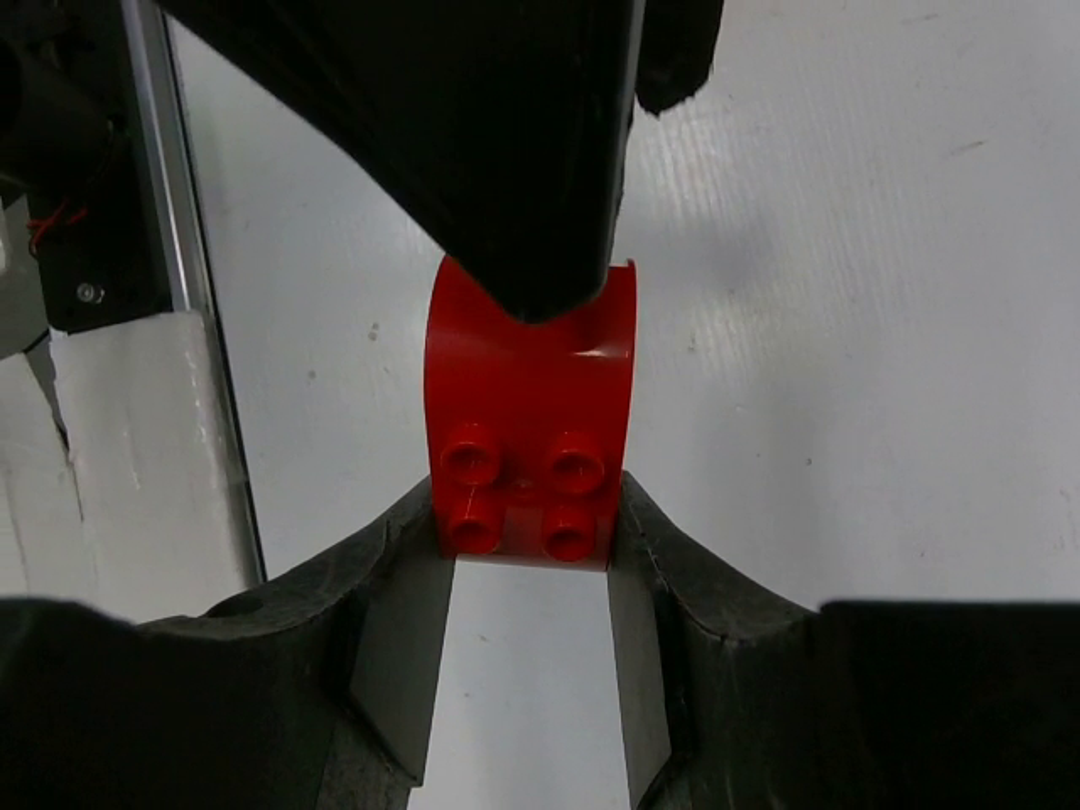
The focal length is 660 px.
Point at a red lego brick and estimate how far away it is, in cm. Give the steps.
Position in the image: (527, 404)
Edges: (426, 406), (626, 417)
Apparent size = √((626 - 426)² + (417 - 406)²) = 200 px
Actual size ≈ 3.0 cm
Distance = focal length · actual size / apparent size = 660 · 3.0 / 200 = 9.9 cm
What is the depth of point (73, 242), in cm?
35.8
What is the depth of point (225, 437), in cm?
35.2
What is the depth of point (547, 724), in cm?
32.2
